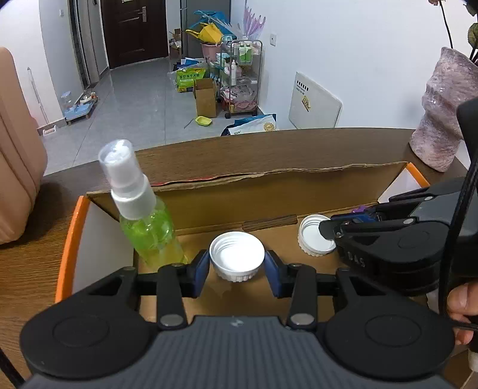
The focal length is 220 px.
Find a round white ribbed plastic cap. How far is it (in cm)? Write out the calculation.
Pixel: (237, 255)
Edges: (237, 231), (237, 282)
Size in pixels = 282 - 231 = 51 px
Actual size ≈ 3.6 cm
Depth = focal length * actual size / size in pixels = 220 * 3.6 / 51 = 15.5 cm
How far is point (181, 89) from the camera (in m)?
2.190
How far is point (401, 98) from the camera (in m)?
0.541
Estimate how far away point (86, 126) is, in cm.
182.6
